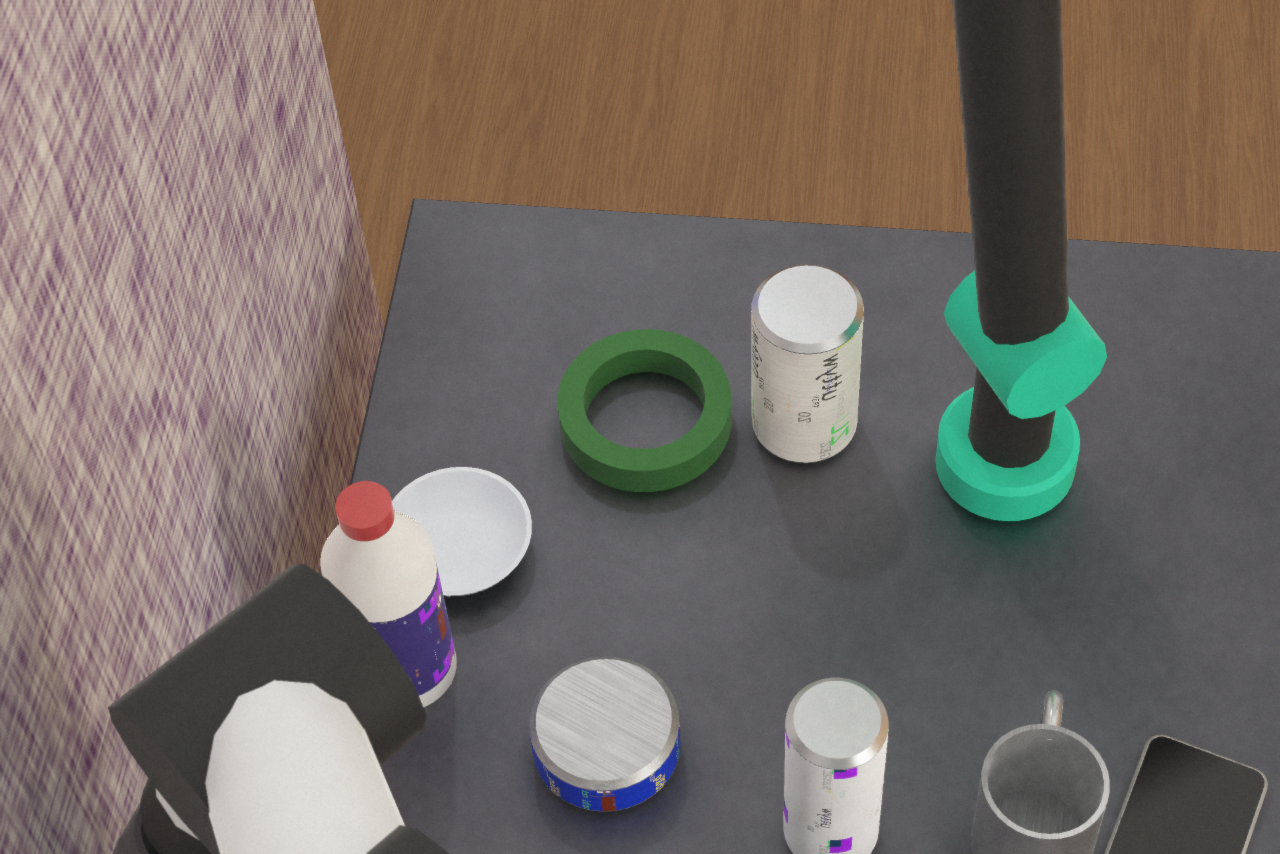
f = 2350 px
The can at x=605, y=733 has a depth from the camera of 132 cm.
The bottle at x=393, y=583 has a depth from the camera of 127 cm.
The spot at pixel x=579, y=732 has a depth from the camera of 132 cm.
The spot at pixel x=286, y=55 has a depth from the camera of 142 cm.
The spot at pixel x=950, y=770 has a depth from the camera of 134 cm.
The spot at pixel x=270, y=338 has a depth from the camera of 142 cm.
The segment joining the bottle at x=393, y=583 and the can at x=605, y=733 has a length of 15 cm.
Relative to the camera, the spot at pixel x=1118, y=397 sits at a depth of 148 cm.
